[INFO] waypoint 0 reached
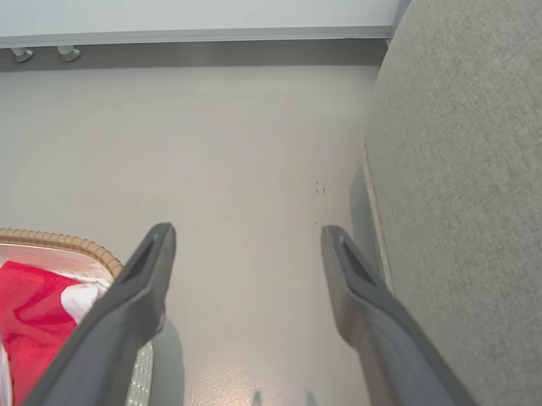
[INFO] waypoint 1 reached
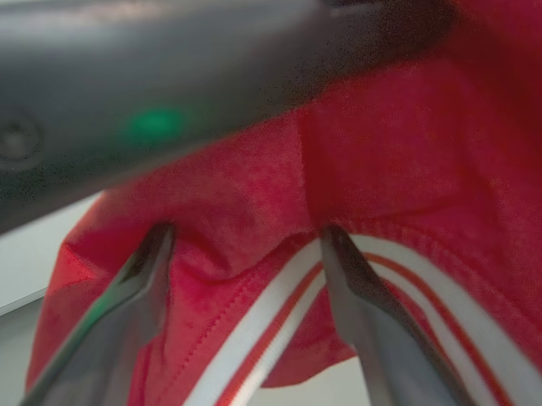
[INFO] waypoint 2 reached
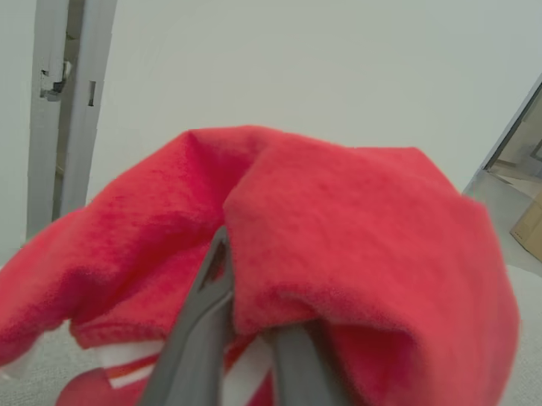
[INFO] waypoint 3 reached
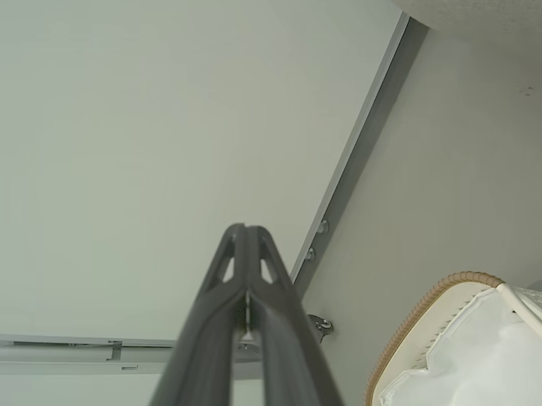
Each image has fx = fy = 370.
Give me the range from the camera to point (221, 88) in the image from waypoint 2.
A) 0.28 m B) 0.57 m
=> B) 0.57 m
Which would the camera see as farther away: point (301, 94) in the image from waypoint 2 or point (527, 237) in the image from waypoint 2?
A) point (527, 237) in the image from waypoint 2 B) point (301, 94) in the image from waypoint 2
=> A) point (527, 237) in the image from waypoint 2
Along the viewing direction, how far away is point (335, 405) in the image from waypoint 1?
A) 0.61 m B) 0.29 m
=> A) 0.61 m
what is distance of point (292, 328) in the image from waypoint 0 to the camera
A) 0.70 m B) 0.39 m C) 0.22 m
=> B) 0.39 m
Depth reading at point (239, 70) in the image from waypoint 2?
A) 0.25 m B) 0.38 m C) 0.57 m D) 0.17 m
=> C) 0.57 m
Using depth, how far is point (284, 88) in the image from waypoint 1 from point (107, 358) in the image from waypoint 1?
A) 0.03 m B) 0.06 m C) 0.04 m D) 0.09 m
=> B) 0.06 m
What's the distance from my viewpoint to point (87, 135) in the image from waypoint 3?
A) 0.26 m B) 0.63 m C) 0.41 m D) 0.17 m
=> B) 0.63 m
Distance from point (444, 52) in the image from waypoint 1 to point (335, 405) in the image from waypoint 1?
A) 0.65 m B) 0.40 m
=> A) 0.65 m
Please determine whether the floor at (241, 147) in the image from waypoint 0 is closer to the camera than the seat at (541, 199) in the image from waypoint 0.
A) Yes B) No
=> B) No
